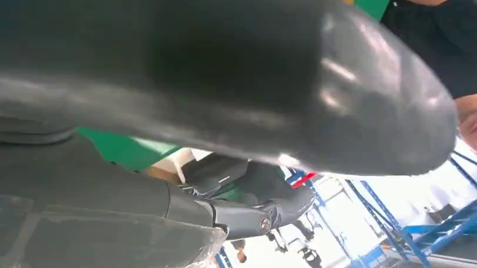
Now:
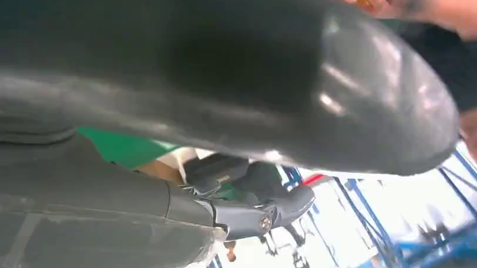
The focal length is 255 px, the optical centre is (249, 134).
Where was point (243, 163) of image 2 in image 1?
[242, 162]
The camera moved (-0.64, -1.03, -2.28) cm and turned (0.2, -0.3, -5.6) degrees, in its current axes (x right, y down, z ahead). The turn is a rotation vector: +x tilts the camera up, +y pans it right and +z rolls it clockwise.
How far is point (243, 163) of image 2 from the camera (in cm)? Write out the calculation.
Match in image 1: (242, 162)
Lens distortion: small
Without the rotation = (242, 162) rotated by (-0.2, 0.3, 5.6) degrees = (241, 162)
Disparity in x = 241 - 243 = -2 px, too small to triangulate
Depth ≈ 105.0 cm
